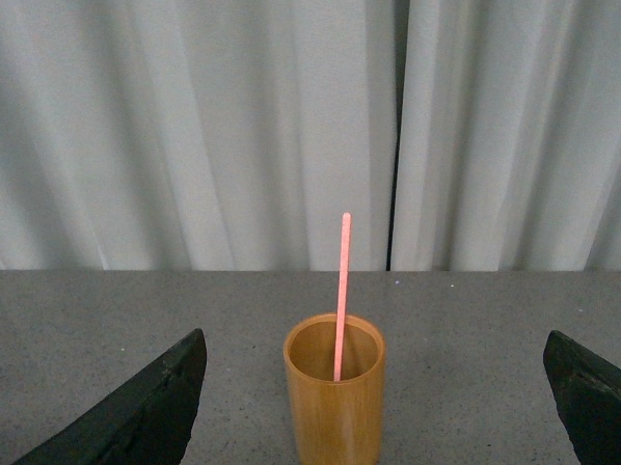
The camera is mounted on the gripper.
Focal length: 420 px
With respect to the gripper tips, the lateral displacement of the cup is 0.005 meters left.
